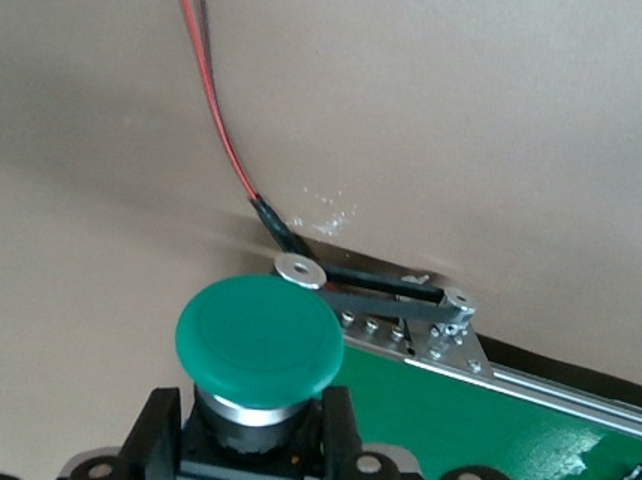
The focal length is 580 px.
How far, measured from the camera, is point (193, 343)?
0.433 ft

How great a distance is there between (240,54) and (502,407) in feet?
0.791

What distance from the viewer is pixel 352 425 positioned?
0.140m

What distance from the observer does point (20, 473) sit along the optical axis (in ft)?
1.435

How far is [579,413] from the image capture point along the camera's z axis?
13.37 inches

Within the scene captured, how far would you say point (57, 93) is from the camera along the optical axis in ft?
1.006

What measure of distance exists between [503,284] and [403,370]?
10.1cm

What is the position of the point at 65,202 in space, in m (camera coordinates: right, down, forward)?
(-0.153, -0.022, 0.337)

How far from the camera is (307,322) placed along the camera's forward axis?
141mm

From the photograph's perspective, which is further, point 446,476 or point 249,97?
point 249,97

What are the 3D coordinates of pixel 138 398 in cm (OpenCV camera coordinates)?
(-12.9, 11.1, 40.8)

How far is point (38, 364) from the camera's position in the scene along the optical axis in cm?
39.1

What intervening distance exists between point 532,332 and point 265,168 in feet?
0.685

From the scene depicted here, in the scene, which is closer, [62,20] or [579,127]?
[62,20]

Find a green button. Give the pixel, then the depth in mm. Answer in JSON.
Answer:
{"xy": [258, 344], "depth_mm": 134}

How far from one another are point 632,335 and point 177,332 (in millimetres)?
359

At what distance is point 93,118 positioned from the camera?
1.032 ft
